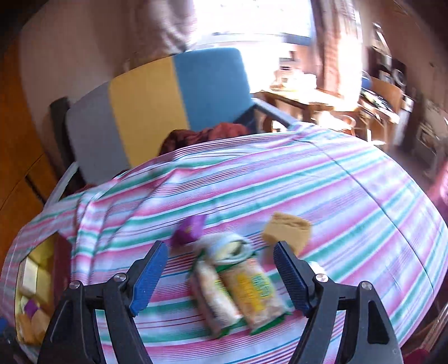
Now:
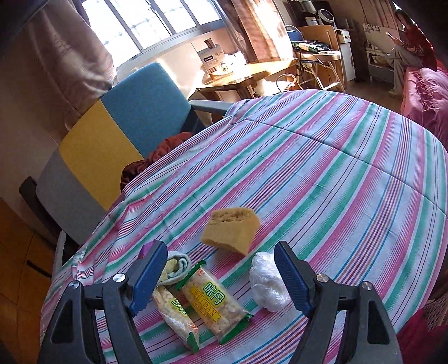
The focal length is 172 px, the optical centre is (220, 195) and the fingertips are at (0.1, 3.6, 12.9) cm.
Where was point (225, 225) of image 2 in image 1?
[287, 228]
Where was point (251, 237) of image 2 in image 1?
[302, 246]
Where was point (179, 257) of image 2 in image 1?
[243, 242]
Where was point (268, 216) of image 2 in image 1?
[317, 235]
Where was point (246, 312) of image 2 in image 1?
[286, 309]
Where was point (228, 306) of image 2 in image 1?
[272, 300]
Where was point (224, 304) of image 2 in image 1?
[269, 297]
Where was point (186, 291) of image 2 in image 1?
[231, 276]
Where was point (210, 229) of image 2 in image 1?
[271, 226]
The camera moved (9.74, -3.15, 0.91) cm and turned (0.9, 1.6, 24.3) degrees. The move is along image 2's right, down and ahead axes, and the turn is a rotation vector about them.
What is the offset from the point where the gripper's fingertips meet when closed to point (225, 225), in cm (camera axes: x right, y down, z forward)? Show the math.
Match in image 1: (287, 228)
Lens distortion: too large to triangulate
Depth by eye ≈ 22.6 cm
Right of the camera = (x − centre x) × depth ÷ focal length = (225 − 220) × 22.6 ÷ 172 = 0.7 cm
Down from the camera = (y − centre y) × depth ÷ focal length = (225 − 195) × 22.6 ÷ 172 = 3.9 cm
Offset = (right, down, depth) − fingertips = (0.7, 3.9, 22.6) − (0.1, 3.6, 12.9) = (0.6, 0.3, 9.7) cm
If I closed now, would that point be between the fingertips? no
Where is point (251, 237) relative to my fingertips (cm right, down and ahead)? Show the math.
Match in image 1: (302, 246)
Lens distortion: too large to triangulate
Depth by eye ≈ 22.1 cm
Right of the camera ≈ 4.2 cm
Down from the camera ≈ 5.5 cm
Offset = (right, down, depth) − fingertips = (4.2, 5.5, 22.1) − (0.1, 3.6, 12.9) = (4.1, 1.9, 9.2) cm
If I closed now, would that point be between the fingertips? no
